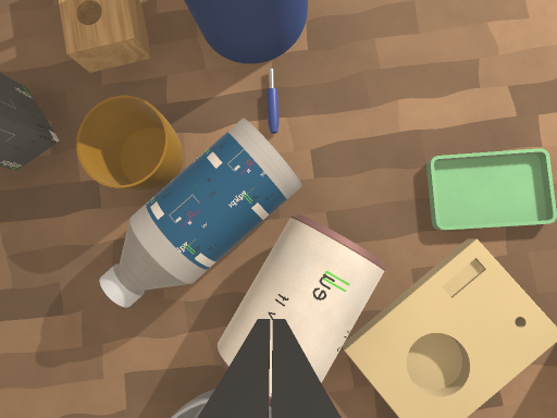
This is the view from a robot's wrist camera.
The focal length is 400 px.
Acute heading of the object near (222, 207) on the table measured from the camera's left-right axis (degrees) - 41°
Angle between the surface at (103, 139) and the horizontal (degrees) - 84°
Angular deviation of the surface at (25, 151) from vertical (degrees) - 0°
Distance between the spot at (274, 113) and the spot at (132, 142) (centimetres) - 12.1cm
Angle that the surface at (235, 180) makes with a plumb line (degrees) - 82°
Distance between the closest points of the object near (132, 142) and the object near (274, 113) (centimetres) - 7.2cm
